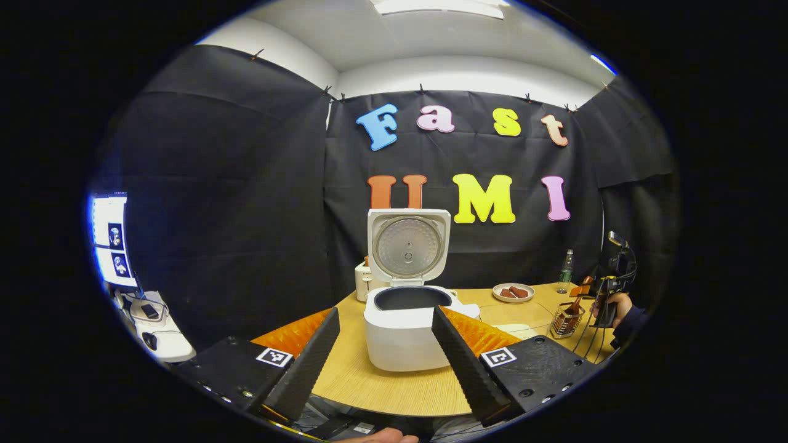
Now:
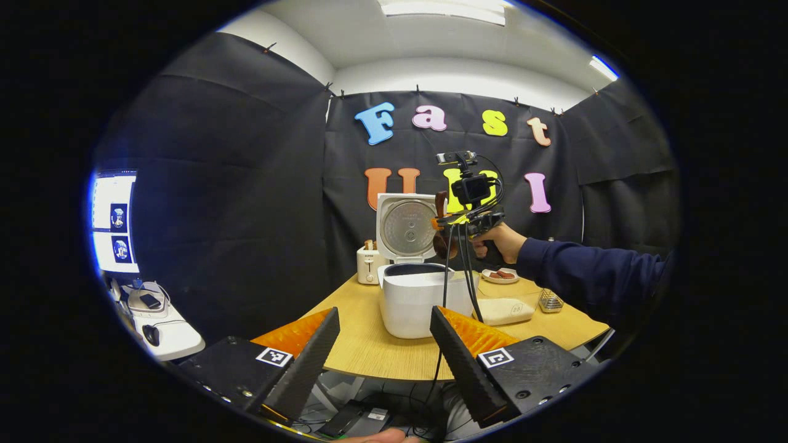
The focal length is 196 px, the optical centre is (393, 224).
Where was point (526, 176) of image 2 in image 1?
[542, 180]
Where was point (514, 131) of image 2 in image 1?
[528, 131]
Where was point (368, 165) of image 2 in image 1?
[371, 172]
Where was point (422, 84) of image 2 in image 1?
[425, 83]
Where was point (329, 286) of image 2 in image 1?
[331, 297]
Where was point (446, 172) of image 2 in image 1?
[455, 178]
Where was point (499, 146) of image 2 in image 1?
[513, 147]
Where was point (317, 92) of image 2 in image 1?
[315, 97]
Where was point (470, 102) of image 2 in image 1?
[479, 100]
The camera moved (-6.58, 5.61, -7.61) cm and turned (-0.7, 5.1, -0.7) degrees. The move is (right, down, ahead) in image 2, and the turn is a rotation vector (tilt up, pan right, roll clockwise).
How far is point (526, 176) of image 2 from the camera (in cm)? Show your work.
Match in image 1: (542, 180)
Lens distortion: too large to triangulate
Depth ~ 103.5 cm
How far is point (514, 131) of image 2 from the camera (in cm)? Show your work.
Match in image 1: (528, 131)
Lens distortion: too large to triangulate
Depth ~ 105.1 cm
